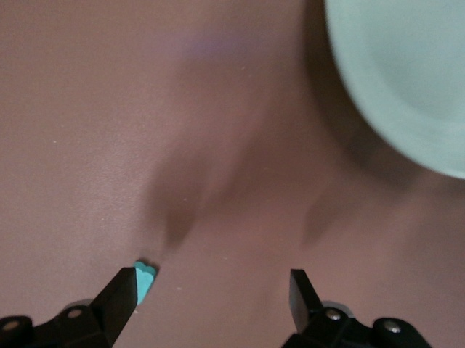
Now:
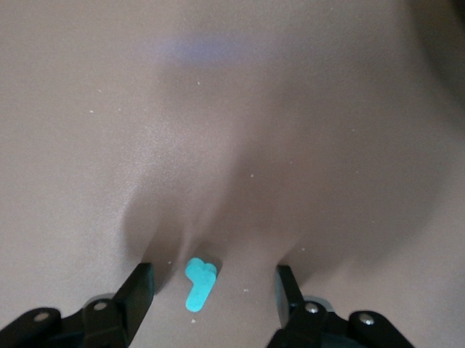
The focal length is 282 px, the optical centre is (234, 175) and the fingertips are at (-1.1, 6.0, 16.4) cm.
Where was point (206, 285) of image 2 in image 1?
[145, 284]
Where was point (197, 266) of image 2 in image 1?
[138, 269]
